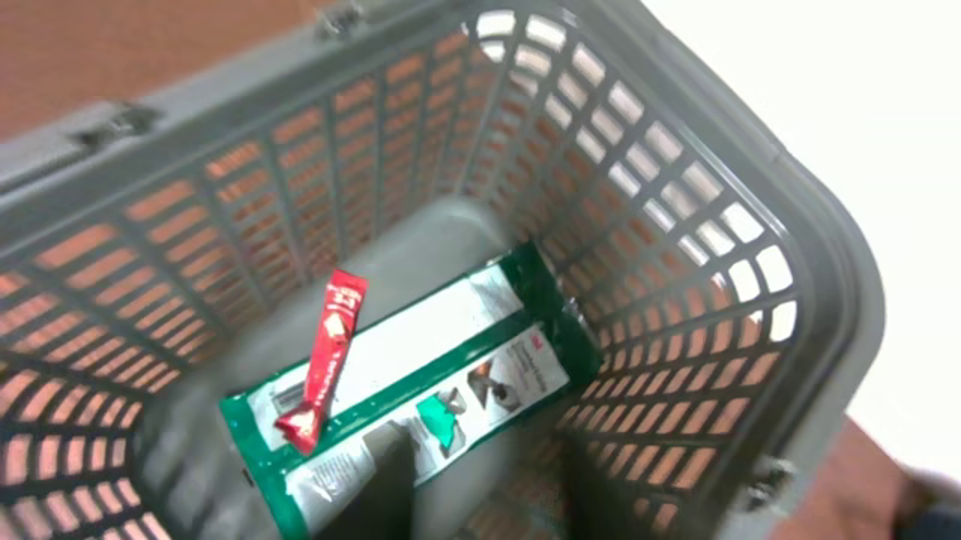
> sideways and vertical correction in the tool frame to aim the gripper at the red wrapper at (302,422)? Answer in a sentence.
Go 13.9 centimetres to the left and 19.6 centimetres down.
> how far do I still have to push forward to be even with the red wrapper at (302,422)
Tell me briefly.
Something like 21.3 centimetres.
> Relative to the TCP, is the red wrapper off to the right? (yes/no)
no
